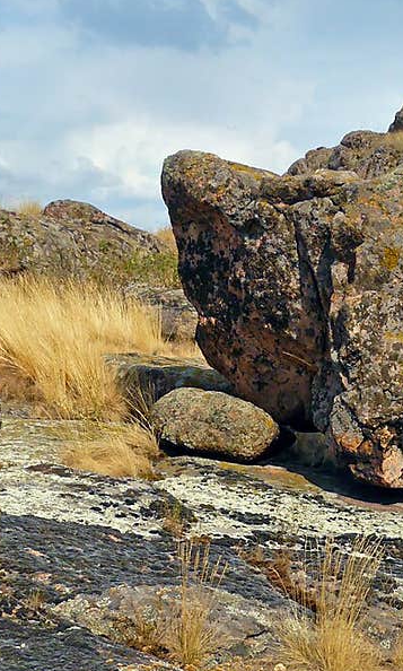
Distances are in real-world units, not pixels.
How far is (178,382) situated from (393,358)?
281 cm

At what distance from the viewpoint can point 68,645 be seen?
422cm

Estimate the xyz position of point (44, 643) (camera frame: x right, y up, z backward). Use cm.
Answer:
(-70, -138, -422)

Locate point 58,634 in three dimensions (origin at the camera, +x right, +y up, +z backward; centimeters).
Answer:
(-66, -138, -433)

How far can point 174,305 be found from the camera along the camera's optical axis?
43.9 feet

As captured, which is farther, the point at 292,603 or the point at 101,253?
the point at 101,253

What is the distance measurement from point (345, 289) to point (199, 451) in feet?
5.85

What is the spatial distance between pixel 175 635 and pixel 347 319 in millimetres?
2897

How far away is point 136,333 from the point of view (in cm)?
1115

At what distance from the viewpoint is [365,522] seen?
20.5 ft

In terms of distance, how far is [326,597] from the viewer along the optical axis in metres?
4.80

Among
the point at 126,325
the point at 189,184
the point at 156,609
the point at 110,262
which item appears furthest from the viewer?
the point at 110,262

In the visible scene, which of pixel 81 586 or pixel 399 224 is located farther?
pixel 399 224

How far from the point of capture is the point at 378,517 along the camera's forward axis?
635 cm

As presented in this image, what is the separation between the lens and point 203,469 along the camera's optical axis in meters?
7.13

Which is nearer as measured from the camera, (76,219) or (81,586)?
(81,586)

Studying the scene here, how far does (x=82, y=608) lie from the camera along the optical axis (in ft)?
15.1

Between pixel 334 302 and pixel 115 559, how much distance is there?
2493 mm

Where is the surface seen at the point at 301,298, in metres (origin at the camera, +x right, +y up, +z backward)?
(0.78, 0.28, -7.33)

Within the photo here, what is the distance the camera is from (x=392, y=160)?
31180 millimetres

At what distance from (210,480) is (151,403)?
1.67m

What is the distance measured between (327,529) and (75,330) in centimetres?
431

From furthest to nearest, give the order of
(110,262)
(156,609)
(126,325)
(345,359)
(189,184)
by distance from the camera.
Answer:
(110,262), (126,325), (189,184), (345,359), (156,609)
